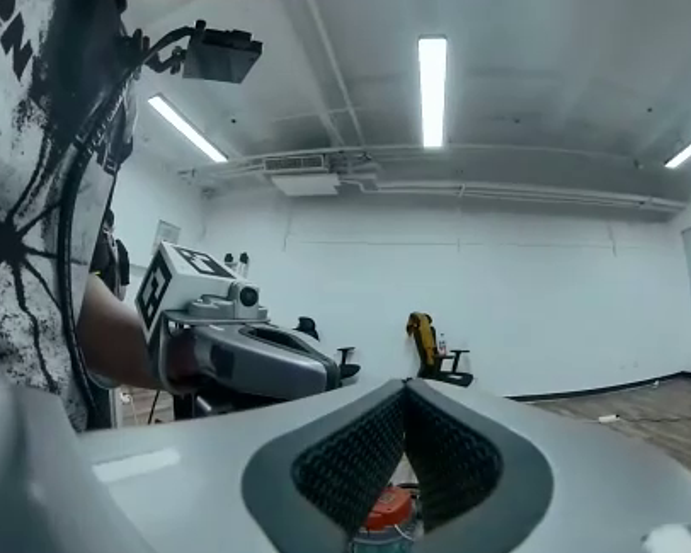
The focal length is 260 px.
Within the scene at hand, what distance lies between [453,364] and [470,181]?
261.1 cm

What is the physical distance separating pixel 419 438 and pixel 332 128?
368.9cm

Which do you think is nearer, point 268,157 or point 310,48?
point 310,48

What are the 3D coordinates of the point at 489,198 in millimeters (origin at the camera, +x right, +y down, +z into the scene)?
(2120, -1184, 3332)

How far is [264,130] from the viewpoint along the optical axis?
11.491 ft

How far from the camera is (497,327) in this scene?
2.998 metres

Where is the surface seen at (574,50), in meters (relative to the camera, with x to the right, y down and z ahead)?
(2.182, -2.351, 1.366)

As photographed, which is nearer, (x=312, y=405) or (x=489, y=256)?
(x=312, y=405)

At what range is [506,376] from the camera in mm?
2826

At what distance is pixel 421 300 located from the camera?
3421 millimetres

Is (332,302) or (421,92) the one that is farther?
(332,302)

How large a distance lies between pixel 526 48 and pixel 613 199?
9.112ft

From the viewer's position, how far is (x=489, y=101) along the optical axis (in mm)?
2361

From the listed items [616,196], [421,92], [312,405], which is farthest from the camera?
[616,196]

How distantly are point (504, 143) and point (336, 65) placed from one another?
98.33 inches

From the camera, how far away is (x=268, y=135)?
358.7 centimetres

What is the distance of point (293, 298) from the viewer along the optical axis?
159.20 inches

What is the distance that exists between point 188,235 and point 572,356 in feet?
21.799

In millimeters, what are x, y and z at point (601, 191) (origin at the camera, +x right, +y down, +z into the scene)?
(3778, -1274, 2523)

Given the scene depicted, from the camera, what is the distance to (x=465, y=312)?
3.188 meters

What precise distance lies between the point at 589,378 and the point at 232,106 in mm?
6182

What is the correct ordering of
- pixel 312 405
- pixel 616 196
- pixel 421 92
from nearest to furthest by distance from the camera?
1. pixel 312 405
2. pixel 421 92
3. pixel 616 196

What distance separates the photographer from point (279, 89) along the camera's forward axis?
9.105 ft
